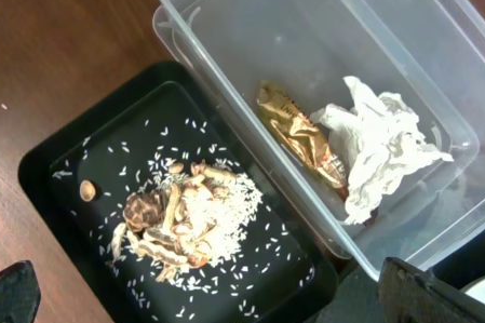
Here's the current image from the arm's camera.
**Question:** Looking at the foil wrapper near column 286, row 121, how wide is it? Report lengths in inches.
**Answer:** 1.3 inches

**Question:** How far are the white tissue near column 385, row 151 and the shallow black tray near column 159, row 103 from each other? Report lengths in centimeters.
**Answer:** 22.0 centimeters

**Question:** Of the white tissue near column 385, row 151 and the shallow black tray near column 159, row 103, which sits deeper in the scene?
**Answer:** the shallow black tray

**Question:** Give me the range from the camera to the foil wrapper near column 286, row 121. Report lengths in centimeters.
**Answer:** 33.4 centimeters

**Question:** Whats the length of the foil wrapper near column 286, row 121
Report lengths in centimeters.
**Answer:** 12.3 centimeters

